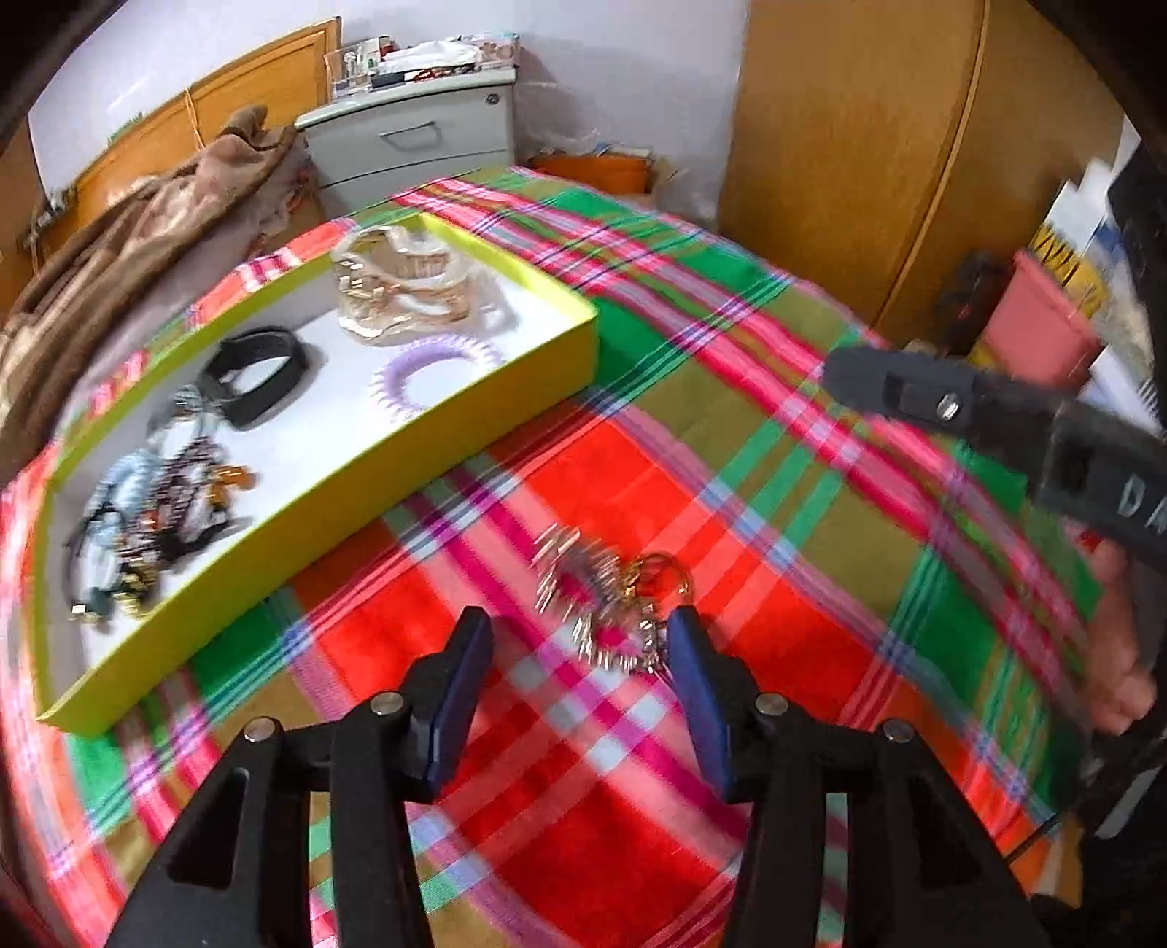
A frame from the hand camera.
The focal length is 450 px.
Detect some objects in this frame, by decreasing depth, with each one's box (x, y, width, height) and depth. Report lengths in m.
- orange box: [532, 154, 119, 41], 0.874 m
- purple spiral hair tie: [371, 334, 132, 89], 0.162 m
- black wristband: [197, 327, 112, 102], 0.152 m
- yellow box: [27, 214, 571, 521], 0.110 m

